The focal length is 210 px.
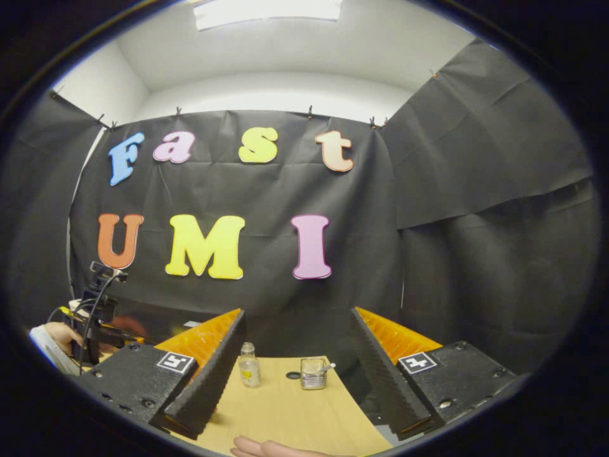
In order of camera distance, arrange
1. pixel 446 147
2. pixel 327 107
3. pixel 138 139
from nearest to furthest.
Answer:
pixel 446 147 < pixel 138 139 < pixel 327 107

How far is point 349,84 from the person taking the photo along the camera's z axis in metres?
1.32

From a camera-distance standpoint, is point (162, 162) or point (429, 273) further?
point (162, 162)

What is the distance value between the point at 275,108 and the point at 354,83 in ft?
3.08

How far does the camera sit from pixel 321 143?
98.5 cm

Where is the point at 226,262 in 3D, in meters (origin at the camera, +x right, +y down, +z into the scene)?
(-0.322, 0.158, 0.784)

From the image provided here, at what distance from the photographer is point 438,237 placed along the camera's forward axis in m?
0.66

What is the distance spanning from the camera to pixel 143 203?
2.479 feet

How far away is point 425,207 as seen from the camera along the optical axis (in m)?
0.74

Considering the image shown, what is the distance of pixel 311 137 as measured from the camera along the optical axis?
998 mm

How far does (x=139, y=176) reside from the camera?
0.76 m

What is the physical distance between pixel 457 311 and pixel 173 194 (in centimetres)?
128.1

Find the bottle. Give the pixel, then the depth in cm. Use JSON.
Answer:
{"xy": [249, 371], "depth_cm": 41.2}

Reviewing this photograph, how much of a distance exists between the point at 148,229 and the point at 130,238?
0.369 ft

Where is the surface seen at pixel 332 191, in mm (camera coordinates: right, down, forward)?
(130, -196, 930)

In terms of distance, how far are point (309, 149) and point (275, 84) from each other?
0.88 m

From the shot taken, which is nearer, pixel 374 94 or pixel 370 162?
pixel 370 162

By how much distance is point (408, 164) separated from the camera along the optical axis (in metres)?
0.84

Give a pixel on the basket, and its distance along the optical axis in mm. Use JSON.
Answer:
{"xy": [313, 373], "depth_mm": 456}
